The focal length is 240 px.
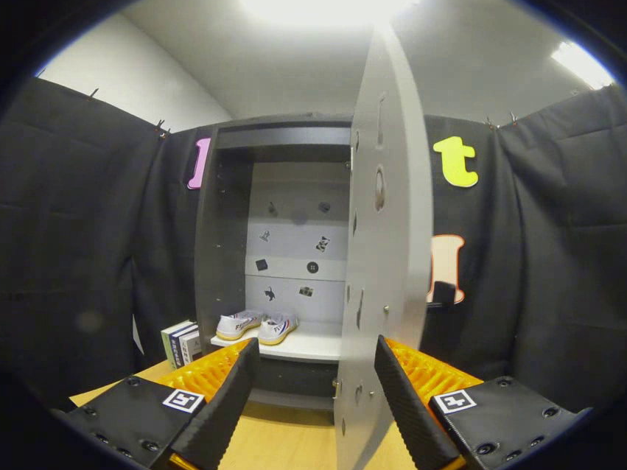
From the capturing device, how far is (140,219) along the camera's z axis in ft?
3.13

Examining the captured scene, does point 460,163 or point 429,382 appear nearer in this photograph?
point 429,382

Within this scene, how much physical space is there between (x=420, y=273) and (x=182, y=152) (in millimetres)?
1235

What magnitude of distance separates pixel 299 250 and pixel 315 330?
300 mm

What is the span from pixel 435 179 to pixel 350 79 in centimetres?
128.3

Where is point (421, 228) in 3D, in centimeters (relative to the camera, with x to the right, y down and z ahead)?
(6.1, -0.5, 12.7)

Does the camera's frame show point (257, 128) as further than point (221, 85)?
No

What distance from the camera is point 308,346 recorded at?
528mm

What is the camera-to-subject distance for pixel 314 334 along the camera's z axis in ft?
2.02

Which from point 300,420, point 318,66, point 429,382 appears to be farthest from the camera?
point 318,66

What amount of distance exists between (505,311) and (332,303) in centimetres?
66.1

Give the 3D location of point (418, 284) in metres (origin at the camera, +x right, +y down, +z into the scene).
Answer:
(0.059, 0.032, 0.125)

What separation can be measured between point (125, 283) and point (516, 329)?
1676 mm

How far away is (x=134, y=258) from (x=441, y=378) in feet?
4.15

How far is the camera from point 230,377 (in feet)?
0.29

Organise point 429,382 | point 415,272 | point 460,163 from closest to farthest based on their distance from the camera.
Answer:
point 429,382
point 415,272
point 460,163

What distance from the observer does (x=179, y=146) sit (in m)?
1.01

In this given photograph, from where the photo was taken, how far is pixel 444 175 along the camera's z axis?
2.668 feet

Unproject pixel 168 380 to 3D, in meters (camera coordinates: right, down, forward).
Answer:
(-0.068, 0.074, 0.075)

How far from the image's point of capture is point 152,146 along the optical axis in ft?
3.26

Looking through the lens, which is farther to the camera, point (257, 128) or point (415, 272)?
point (257, 128)

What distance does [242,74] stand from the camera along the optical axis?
4.657ft

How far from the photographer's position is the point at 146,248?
94.6cm
